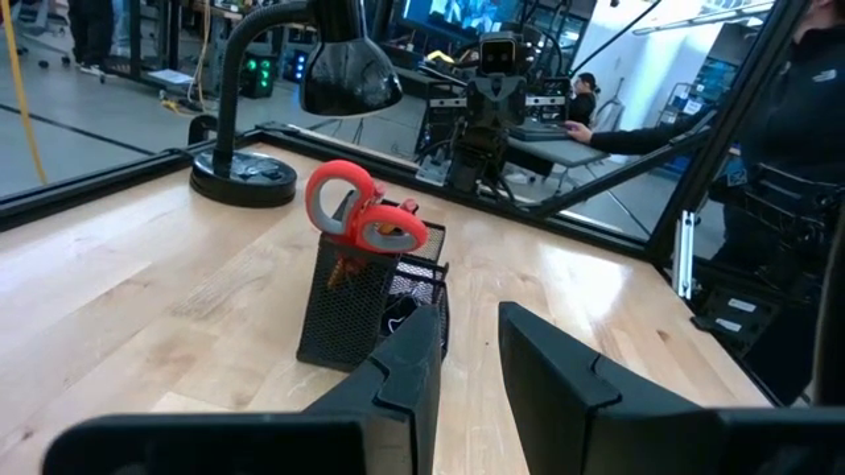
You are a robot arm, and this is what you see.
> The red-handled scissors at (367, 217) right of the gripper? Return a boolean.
False
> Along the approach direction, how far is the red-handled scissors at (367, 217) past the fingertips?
About 13.4 cm.
